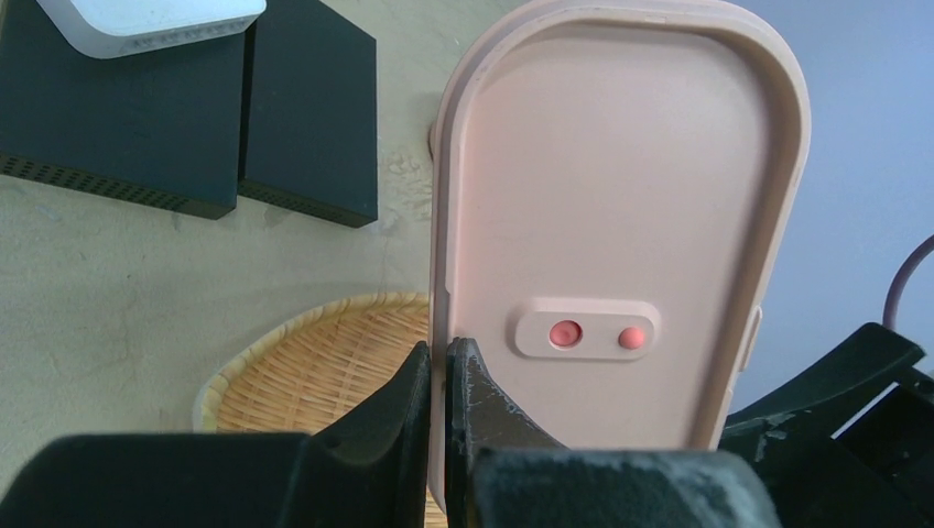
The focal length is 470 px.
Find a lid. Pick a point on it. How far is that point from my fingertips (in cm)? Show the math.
Where the fingertips would meet: pixel (448, 346), depth: about 14.8 cm
Lid: pixel (620, 138), depth: about 12.7 cm
Forward = object depth - fingertip depth = 12.7 - 14.8 = -2.1 cm
Right of the fingertips: about 4.7 cm
Down from the fingertips: about -5.9 cm
Distance = sqrt(forward^2 + right^2 + down^2) = sqrt((-2.1)^2 + 4.7^2 + (-5.9)^2) = 7.8 cm
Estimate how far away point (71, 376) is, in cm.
20.6
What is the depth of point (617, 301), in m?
0.145
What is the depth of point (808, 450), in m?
0.201
